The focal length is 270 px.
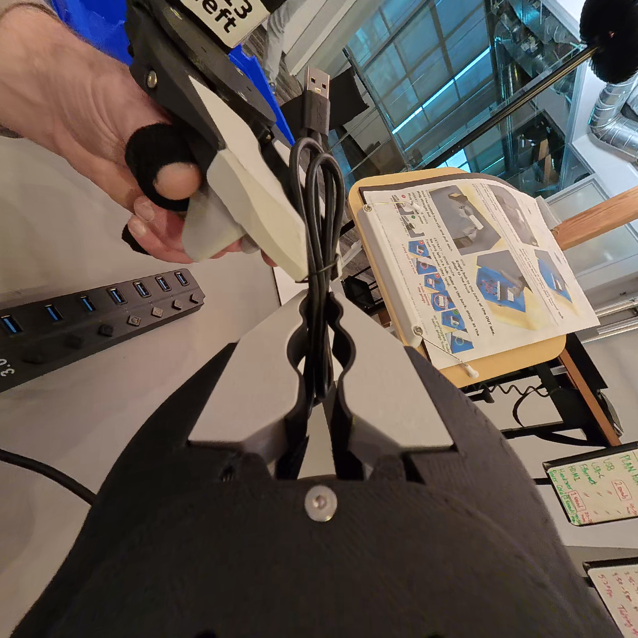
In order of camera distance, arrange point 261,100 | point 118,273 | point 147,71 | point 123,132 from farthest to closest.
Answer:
point 118,273 > point 261,100 > point 123,132 > point 147,71

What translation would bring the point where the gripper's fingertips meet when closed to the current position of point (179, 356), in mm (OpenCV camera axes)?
(-142, 53, 120)

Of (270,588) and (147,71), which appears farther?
(147,71)

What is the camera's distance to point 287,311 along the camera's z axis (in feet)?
0.369

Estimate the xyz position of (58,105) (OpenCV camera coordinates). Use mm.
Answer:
(-132, -108, 136)

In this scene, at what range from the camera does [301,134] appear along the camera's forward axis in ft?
0.433

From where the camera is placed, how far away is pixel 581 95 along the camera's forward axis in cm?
257.5

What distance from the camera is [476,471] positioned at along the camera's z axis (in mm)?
59

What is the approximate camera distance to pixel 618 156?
2.846 meters

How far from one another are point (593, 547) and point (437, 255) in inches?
201.49

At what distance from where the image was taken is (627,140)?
2.478m

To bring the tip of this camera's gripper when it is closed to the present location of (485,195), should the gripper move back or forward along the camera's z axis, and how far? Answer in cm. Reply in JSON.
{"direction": "forward", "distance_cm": 28.8}

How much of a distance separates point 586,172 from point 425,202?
4431 millimetres

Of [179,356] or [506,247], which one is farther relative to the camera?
[506,247]

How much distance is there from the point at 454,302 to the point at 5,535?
44.2 centimetres

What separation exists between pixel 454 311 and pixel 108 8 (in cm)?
64.4

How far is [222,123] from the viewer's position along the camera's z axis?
10.9 centimetres

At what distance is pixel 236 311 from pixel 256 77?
0.482 metres

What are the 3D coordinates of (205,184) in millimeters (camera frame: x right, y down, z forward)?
(-51, -61, 121)

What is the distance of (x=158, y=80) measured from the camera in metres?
0.100

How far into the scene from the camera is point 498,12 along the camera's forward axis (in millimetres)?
3883

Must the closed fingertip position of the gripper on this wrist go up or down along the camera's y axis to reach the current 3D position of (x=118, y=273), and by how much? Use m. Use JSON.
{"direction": "up", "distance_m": 0.029}

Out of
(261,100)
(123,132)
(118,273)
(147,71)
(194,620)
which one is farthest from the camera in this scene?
(118,273)

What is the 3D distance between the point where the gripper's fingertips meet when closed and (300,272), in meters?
0.041

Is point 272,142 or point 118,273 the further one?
point 118,273

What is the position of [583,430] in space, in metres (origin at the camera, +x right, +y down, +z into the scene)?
(1.269, 0.535, 1.285)

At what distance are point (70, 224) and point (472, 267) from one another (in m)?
0.470
